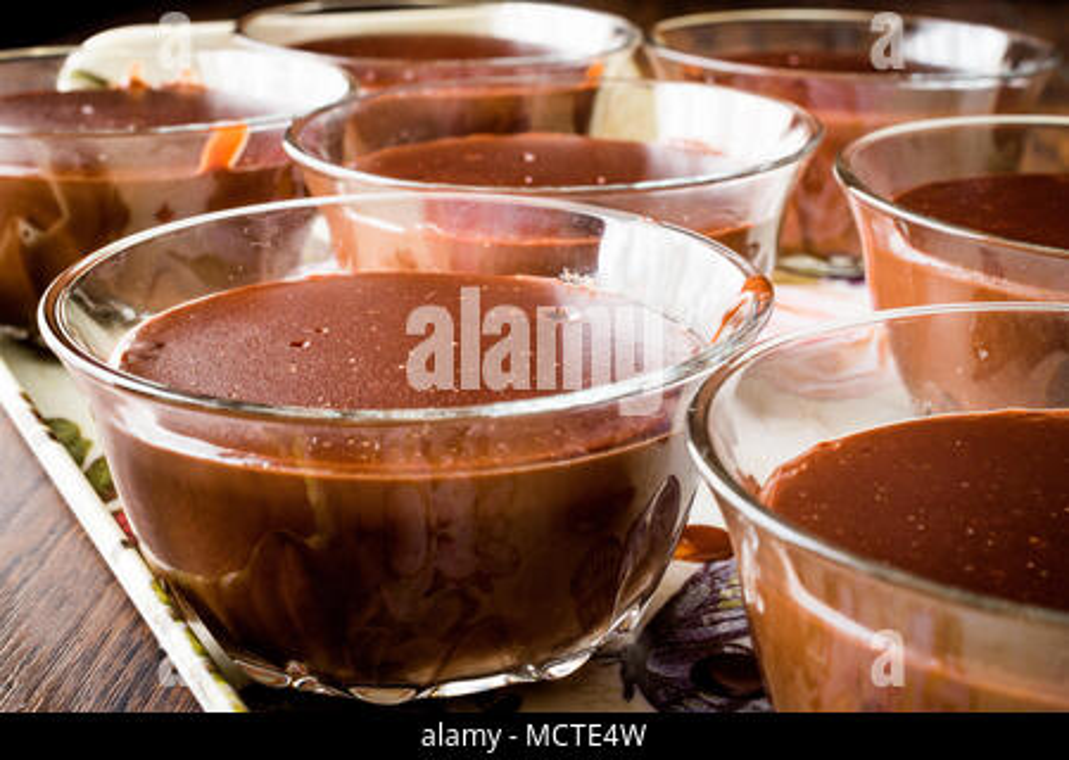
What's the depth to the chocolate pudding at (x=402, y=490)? It's roughly 11.7 inches from the lens.
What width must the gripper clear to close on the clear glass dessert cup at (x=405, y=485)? Something like 3.2 inches.
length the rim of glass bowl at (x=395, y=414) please 4.0 inches end to end.
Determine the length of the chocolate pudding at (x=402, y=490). It measures roughly 3.1 inches.
